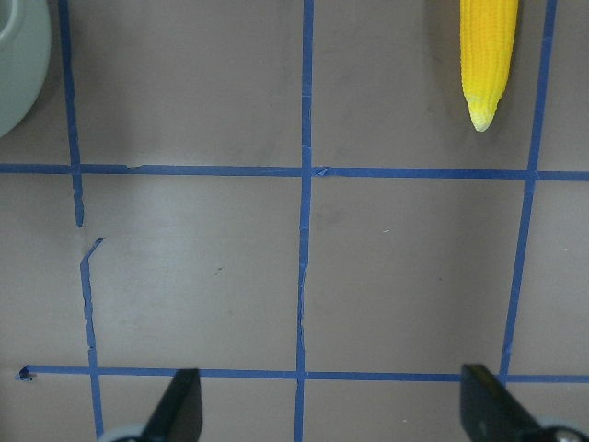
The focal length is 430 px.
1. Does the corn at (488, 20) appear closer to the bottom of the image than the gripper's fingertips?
no
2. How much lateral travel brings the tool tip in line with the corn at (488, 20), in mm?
155mm right
